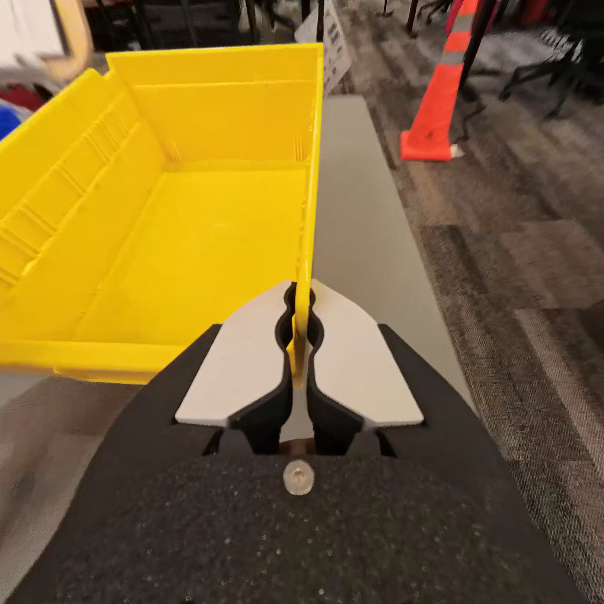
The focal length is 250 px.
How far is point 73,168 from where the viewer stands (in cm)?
21.1

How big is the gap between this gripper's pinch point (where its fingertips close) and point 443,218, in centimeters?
142.1

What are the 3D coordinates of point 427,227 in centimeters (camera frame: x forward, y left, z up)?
(126.2, -62.7, 37.0)

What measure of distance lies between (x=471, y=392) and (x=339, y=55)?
90.36 inches

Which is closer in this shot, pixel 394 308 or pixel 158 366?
pixel 158 366

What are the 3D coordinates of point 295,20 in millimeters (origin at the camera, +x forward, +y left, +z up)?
(3495, 85, 3881)

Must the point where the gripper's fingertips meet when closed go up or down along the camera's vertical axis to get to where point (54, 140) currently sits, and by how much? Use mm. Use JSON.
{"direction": "up", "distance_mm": 117}

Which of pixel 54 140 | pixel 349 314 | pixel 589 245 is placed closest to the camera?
pixel 349 314

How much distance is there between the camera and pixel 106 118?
0.240m

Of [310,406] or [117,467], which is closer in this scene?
[117,467]

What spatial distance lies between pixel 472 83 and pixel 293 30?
8.290 feet

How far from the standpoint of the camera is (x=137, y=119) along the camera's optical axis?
0.899 feet

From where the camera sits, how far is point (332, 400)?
68mm

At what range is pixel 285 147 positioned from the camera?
0.298m

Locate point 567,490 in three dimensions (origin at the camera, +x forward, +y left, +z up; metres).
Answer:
(0.687, -0.719, -0.511)

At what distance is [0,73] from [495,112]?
2.643 meters

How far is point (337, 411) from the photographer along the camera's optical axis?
0.219ft

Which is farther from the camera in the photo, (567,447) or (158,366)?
(567,447)

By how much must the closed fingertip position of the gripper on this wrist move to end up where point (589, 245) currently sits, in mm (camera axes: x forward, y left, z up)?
(999, -1295, 246)

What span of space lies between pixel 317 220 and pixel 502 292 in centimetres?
108.0

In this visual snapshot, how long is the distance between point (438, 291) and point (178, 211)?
3.450 feet

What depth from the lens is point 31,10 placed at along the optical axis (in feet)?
0.973

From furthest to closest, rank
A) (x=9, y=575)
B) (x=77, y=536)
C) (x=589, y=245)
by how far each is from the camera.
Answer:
(x=589, y=245)
(x=9, y=575)
(x=77, y=536)

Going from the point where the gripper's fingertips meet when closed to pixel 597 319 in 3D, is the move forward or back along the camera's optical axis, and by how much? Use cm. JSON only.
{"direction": "forward", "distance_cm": 74.8}

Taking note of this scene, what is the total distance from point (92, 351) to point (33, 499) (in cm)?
13.3

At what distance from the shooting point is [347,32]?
3.280 meters

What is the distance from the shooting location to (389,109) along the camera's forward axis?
6.528 feet
